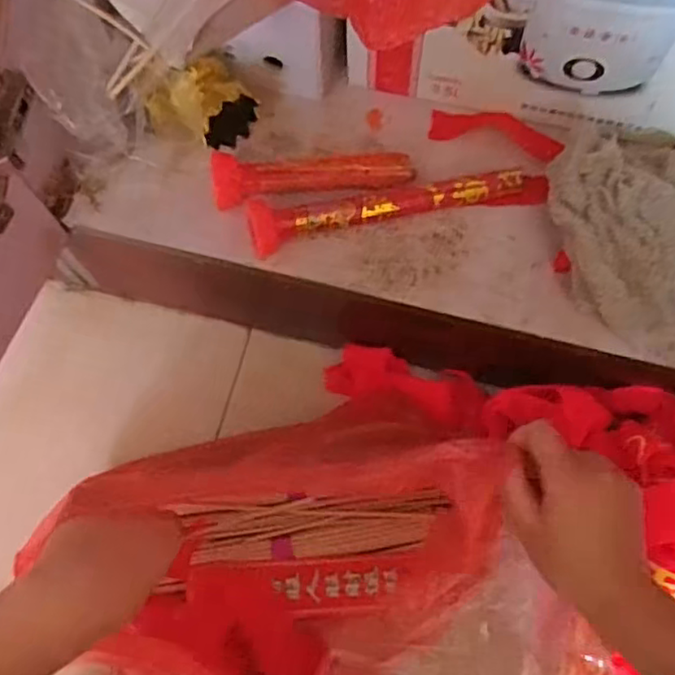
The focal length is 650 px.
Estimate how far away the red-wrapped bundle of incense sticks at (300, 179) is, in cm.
47.1
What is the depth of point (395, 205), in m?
0.455
